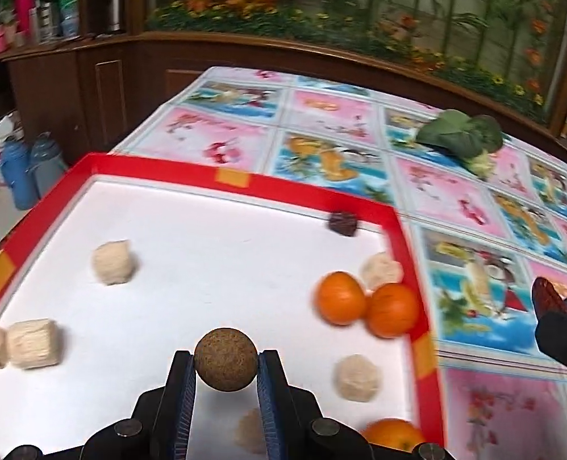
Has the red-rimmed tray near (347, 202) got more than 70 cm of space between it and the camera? Nope
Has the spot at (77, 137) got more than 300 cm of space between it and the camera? Nope
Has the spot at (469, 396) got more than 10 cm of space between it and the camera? Yep
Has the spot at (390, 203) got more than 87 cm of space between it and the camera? Nope
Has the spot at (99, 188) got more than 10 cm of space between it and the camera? Yep
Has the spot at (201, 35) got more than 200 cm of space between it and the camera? Nope
